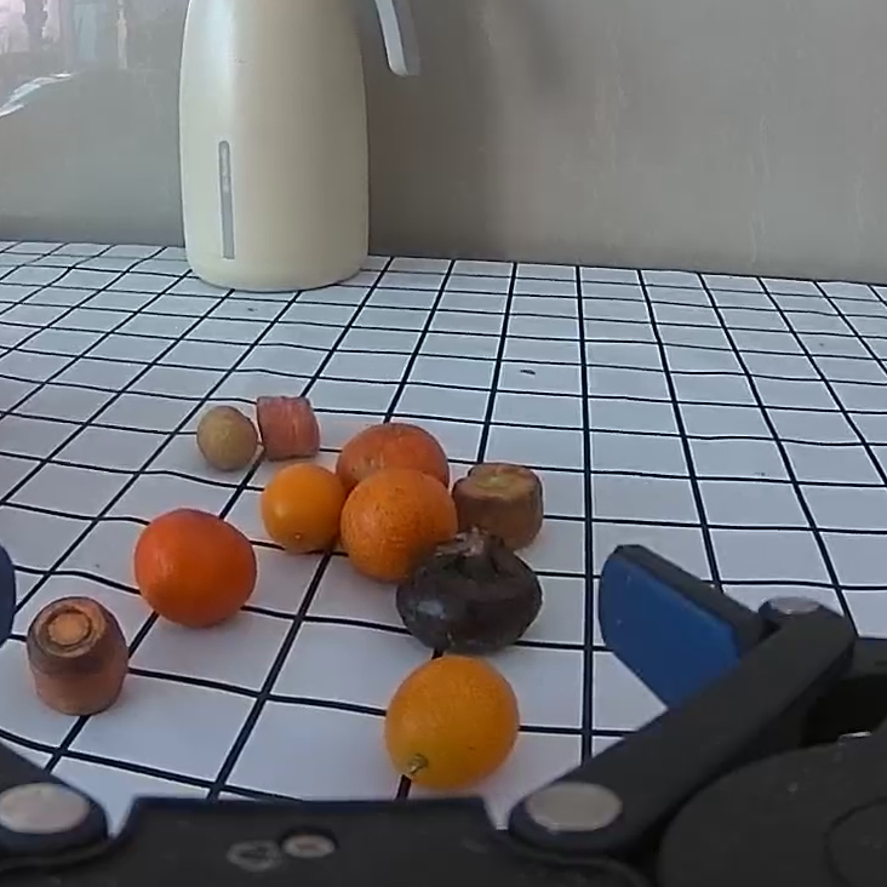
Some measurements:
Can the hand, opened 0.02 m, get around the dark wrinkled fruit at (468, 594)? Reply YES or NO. NO.
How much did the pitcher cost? The photo doesn't show what the pitcher cost.
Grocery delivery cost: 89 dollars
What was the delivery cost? 89 dollars
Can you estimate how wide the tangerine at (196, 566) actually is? ~0.041 m.
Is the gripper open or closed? It's open.
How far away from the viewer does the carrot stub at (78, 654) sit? ~0.240 m.
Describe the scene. Several small orange, reddish and brown fruits and vegetable pieces lie on a white surface with a dark grid pattern. A tall cream pitcher stands behind them against a plain grayish wall. Parts of a black and blue gripper show in the foreground.
